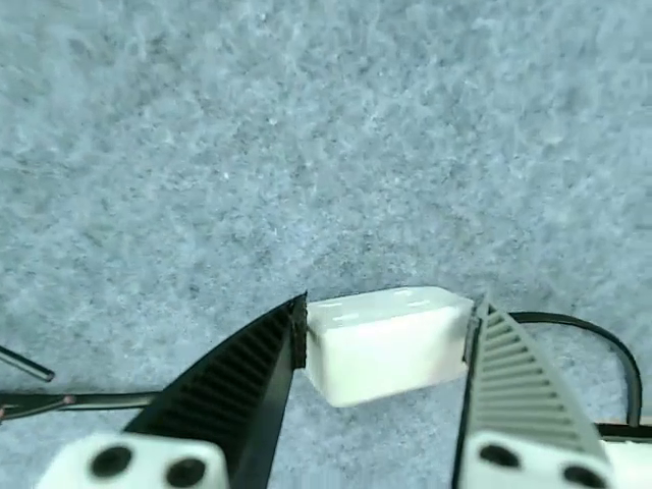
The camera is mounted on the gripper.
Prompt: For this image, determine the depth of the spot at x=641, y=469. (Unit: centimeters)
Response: 20

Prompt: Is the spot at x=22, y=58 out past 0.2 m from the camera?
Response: no

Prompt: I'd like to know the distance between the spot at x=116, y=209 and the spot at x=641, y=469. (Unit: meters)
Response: 0.24

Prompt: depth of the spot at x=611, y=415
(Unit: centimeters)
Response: 20

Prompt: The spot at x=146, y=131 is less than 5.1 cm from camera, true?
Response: no

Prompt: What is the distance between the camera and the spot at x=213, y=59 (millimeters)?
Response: 101

